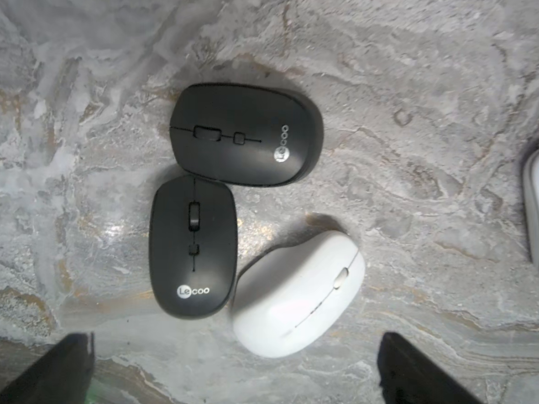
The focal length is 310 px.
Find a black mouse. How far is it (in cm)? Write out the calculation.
Pixel: (246, 135)
Edge pixels: (170, 126), (321, 144)
Span in pixels = sqrt((321 - 170)^2 + (144 - 126)^2) = 152 px
True span ≈ 9.4 cm
Depth = focal length * true span / span in pixels = 310 * 9.4 / 152 = 19.2 cm
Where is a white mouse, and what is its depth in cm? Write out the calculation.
Pixel: (298, 287)
Edge pixels: (238, 338), (356, 245)
Span in pixels = sqrt((356 - 238)^2 + (338 - 245)^2) = 150 px
True span ≈ 10.6 cm
Depth = focal length * true span / span in pixels = 310 * 10.6 / 150 = 21.9 cm
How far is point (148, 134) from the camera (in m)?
0.201
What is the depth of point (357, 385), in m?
0.275
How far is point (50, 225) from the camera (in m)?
0.207
